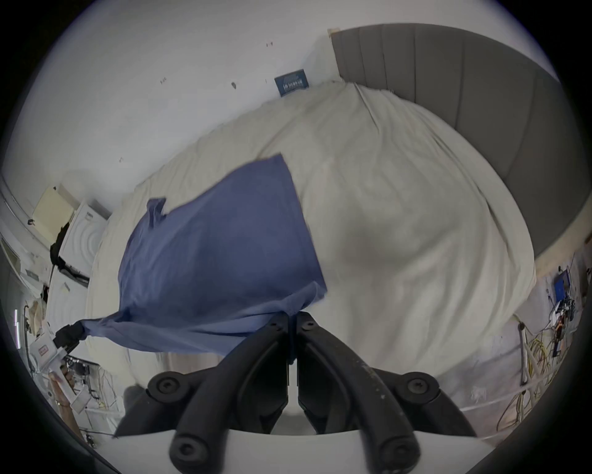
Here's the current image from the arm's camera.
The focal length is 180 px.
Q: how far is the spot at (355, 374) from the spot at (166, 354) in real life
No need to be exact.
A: The direct distance between the spot at (166, 354) and the spot at (355, 374) works out to 40 cm.
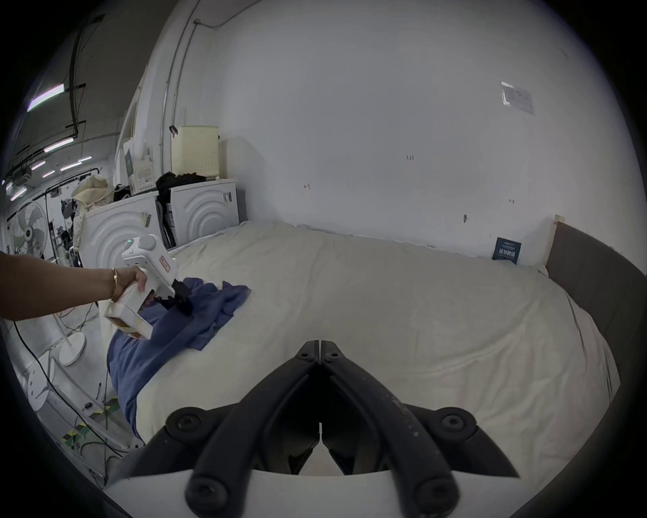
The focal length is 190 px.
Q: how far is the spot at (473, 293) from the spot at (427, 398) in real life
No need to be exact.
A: The direct distance between the spot at (427, 398) and the spot at (473, 293) works out to 41 cm.
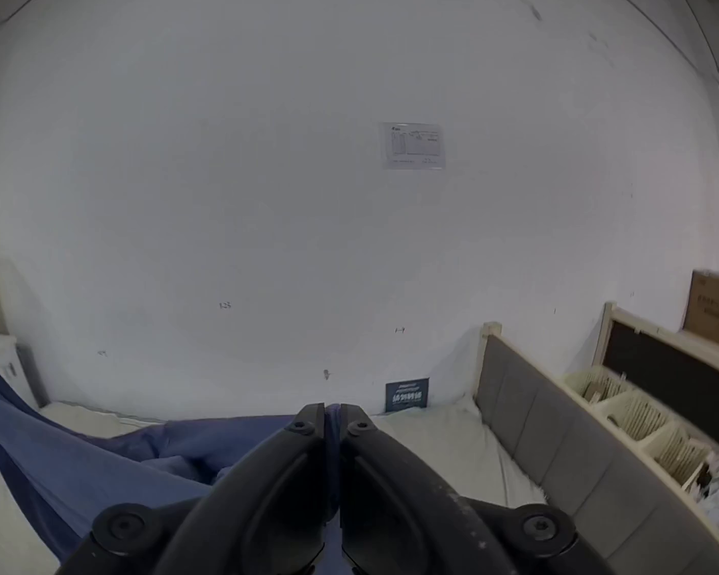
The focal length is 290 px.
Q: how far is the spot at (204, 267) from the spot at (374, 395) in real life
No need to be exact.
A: The direct distance between the spot at (374, 395) and the spot at (204, 267) works out to 78 cm.
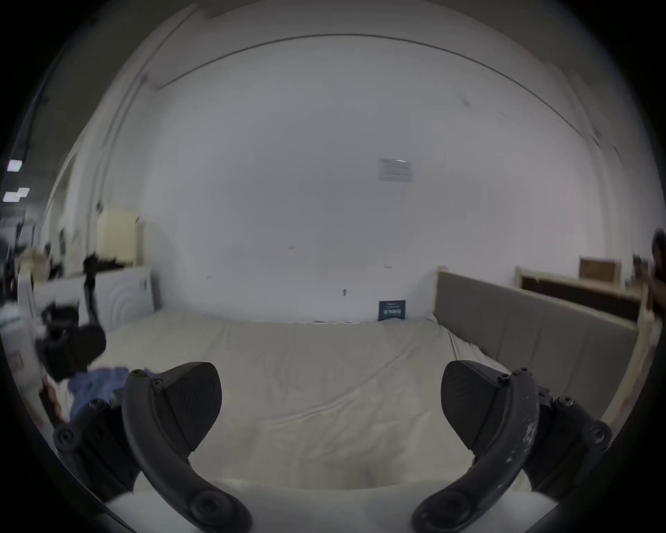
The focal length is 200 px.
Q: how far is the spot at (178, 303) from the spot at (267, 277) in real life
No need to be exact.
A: The direct distance between the spot at (267, 277) and the spot at (178, 303) works out to 89 cm.
